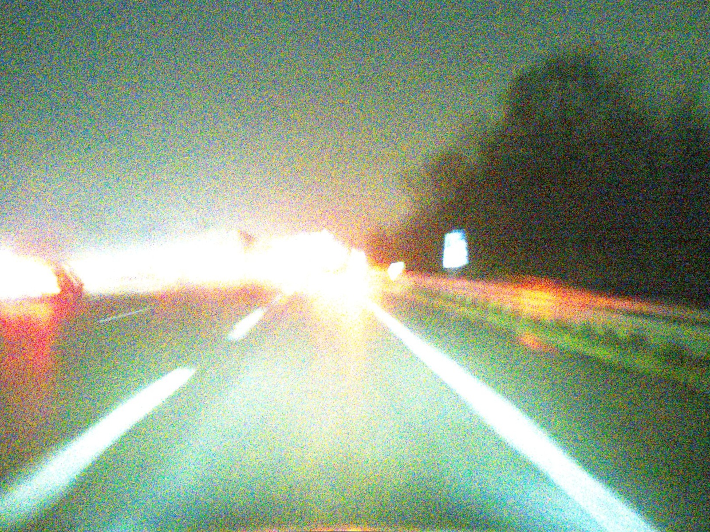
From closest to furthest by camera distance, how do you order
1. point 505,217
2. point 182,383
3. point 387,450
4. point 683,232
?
point 387,450
point 182,383
point 683,232
point 505,217

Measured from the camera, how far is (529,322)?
1777 centimetres

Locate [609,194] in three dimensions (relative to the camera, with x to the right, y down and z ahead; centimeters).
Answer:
(875, -235, 2490)

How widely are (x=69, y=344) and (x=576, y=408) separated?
966cm

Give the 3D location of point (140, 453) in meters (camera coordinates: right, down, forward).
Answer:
(-1.77, 1.47, 5.87)

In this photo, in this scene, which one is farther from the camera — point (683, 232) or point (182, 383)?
point (683, 232)

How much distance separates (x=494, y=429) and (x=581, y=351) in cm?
760

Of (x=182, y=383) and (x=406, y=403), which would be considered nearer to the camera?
(x=406, y=403)

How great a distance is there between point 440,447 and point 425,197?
32.1 m

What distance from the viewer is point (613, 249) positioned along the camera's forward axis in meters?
24.5

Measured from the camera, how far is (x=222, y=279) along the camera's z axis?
173 feet

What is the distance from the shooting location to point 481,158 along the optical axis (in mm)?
37193

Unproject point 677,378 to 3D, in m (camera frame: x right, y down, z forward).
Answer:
(4.48, 1.50, 10.07)

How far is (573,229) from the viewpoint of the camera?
92.0ft

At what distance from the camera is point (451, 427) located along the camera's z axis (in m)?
6.89

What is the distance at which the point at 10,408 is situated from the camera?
24.3ft

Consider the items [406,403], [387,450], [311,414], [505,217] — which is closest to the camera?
[387,450]

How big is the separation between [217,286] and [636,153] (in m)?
35.9

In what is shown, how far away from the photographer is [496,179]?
37.2 meters

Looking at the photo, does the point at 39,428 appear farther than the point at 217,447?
Yes

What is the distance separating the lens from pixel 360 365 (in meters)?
11.0

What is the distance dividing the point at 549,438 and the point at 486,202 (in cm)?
3176

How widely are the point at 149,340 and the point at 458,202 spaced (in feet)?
84.4
